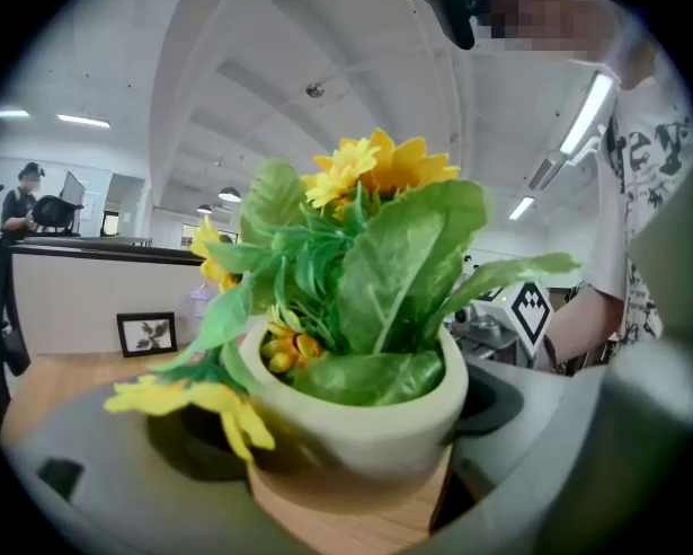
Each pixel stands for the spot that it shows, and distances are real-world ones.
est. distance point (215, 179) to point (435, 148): 5.58 meters
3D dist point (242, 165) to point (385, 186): 5.00 meters
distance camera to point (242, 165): 3.35 meters
